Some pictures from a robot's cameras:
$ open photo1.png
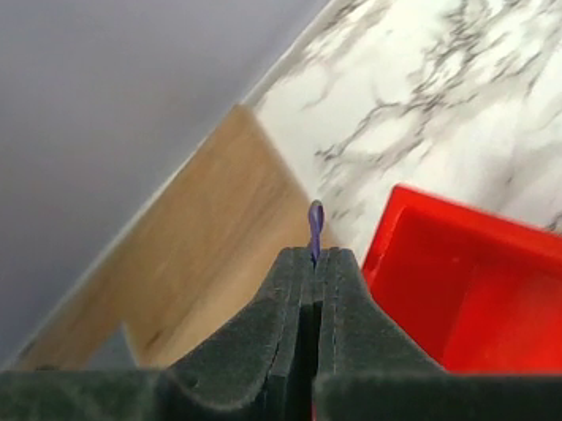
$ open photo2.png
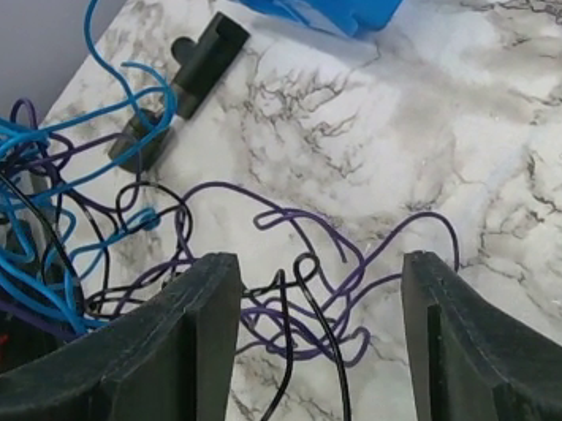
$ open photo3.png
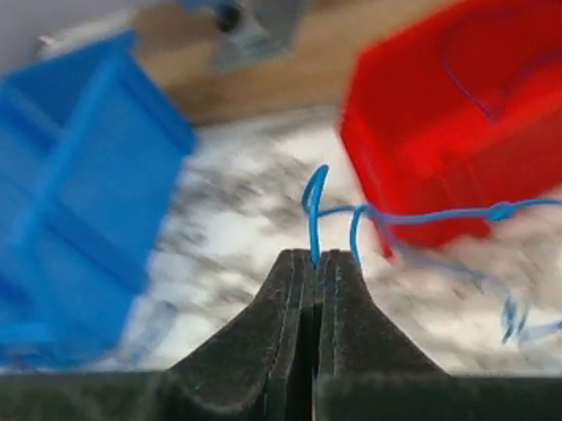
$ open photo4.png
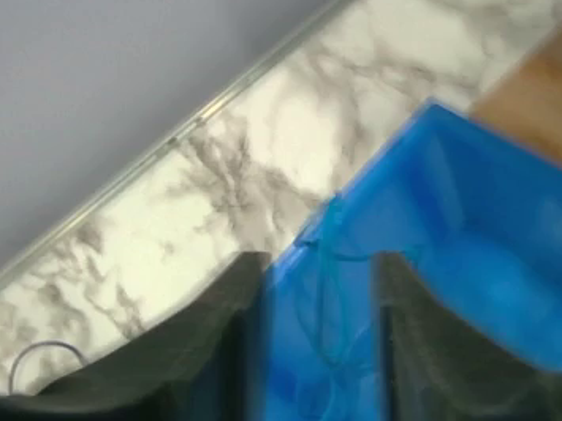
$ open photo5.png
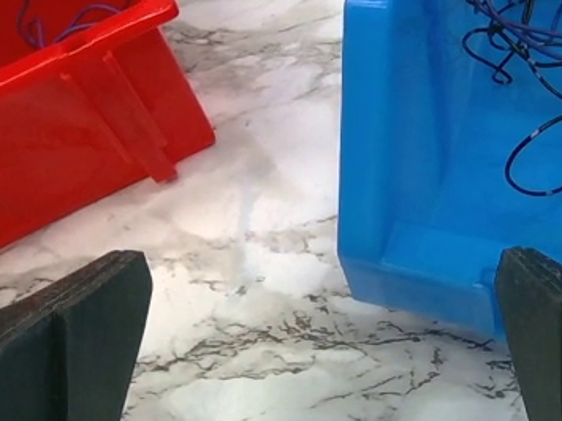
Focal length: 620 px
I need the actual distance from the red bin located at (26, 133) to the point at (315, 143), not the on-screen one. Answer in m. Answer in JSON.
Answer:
{"answer_m": 0.109}
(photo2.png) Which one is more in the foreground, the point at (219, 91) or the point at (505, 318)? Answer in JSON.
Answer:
{"answer": "point at (505, 318)"}
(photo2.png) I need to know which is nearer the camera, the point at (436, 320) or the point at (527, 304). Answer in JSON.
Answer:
{"answer": "point at (436, 320)"}
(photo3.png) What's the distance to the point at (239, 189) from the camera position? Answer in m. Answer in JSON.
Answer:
{"answer_m": 0.493}
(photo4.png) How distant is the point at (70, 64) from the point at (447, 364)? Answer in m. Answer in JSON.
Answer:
{"answer_m": 0.514}
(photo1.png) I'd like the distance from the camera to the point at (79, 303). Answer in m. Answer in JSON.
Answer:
{"answer_m": 0.520}
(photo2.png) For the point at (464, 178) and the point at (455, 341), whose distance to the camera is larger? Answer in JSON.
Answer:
{"answer": "point at (464, 178)"}
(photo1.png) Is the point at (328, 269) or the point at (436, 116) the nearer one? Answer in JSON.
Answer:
{"answer": "point at (328, 269)"}
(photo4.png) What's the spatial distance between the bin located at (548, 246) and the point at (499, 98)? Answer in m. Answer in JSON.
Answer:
{"answer_m": 0.141}
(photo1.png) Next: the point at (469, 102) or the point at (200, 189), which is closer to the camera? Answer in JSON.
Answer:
{"answer": "point at (469, 102)"}
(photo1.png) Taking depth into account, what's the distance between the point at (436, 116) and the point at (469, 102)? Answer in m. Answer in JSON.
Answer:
{"answer_m": 0.021}
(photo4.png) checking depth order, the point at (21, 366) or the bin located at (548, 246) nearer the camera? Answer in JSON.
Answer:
{"answer": "bin located at (548, 246)"}
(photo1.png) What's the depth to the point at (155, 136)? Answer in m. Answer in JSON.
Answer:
{"answer_m": 0.476}
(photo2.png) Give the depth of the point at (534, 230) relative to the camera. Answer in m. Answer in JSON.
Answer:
{"answer_m": 0.220}
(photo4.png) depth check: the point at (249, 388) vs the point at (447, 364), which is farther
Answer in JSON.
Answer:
{"answer": "point at (249, 388)"}
